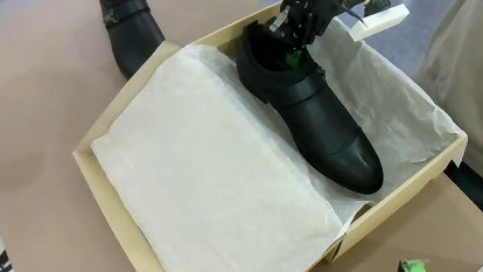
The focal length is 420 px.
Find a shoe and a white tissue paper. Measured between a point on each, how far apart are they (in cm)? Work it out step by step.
Shoe: at (328, 137), depth ~ 50.9 cm
White tissue paper: at (235, 214), depth ~ 47.2 cm
Difference across the image ~ 14.0 cm
Depth difference = 50.9 - 47.2 = 3.7 cm
Straight-line distance = sqrt(difference across the image**2 + depth difference**2) = sqrt(14.0**2 + 3.7**2) = 14.5 cm
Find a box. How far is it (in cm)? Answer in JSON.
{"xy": [370, 218], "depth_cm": 45.7}
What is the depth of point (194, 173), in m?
0.50
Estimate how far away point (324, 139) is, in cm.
50.9
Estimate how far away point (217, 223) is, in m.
0.48
